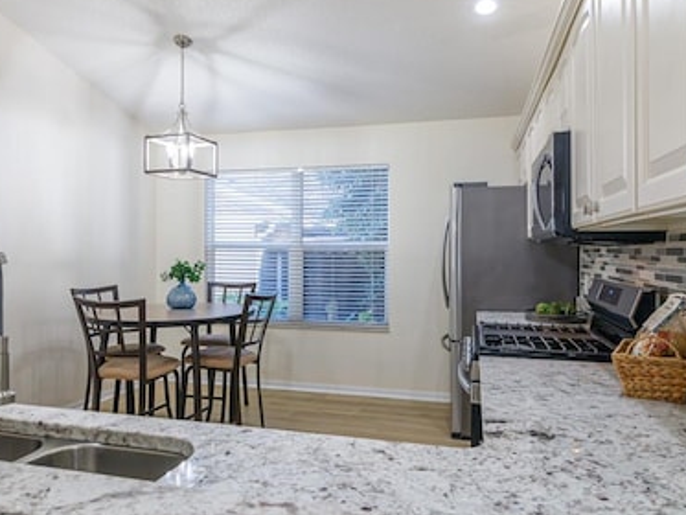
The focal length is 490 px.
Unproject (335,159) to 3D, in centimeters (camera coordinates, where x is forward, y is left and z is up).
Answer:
(438, 7, 89)

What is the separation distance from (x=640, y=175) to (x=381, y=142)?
320 centimetres

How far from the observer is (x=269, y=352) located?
4.52 m

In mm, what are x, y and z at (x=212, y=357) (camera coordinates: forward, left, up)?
(3236, 873, -662)

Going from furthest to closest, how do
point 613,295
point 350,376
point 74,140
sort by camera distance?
1. point 350,376
2. point 74,140
3. point 613,295

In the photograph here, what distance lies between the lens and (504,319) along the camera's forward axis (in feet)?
9.01

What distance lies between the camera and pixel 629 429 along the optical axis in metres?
1.11

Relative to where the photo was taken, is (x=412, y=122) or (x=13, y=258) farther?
(x=412, y=122)

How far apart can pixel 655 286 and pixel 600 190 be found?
0.56m

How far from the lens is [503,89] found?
3607 mm

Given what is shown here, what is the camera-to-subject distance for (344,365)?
4367 millimetres

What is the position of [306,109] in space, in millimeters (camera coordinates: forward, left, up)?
(4037, 312, 1238)

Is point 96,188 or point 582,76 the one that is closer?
point 582,76

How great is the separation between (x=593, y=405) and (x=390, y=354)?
3.04m

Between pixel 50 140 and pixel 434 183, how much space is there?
3.01m

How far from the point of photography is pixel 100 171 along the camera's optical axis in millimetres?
3993

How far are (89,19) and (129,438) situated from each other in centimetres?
303

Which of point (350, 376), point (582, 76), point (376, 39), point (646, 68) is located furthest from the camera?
point (350, 376)

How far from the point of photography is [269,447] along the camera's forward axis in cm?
95

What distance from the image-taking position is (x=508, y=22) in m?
2.88

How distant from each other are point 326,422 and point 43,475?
308 cm

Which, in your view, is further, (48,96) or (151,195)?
(151,195)

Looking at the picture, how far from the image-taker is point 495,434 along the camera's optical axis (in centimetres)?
108
